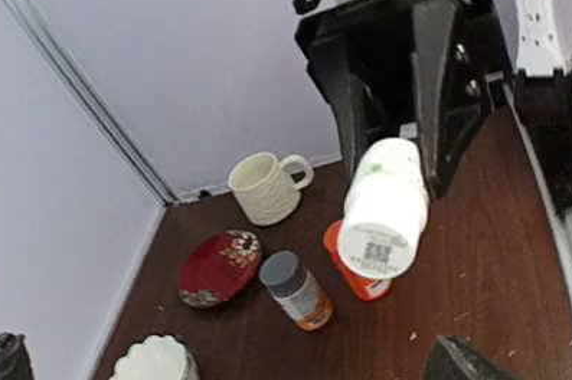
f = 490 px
Which is more likely to get stuck when fed through a small hole, the cream mug or the white bottle at pixel (386, 206)?
the cream mug
Which of the white bottle at pixel (386, 206) or the cream mug could the wrist camera touch with a longer straight move?
the cream mug
If I add a logo on one half, which half keeps it off the white bottle at pixel (386, 206), left or right?
left
Is the arm less likely to bump nearby things while moving the white bottle at pixel (386, 206) than while moving the cream mug?
yes
Were the white bottle at pixel (386, 206) exchanged with an item placed at the very middle of the picture, in which direction, left or right, would the item be carried?
right
